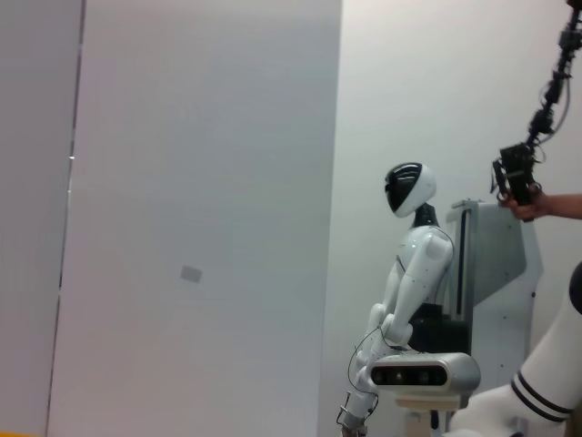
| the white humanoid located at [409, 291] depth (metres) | 1.92 |
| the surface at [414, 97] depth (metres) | 2.78 |
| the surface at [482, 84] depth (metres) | 2.77 |
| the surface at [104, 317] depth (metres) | 0.84 |
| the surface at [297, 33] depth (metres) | 0.84 |
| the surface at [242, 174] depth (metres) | 0.83 |
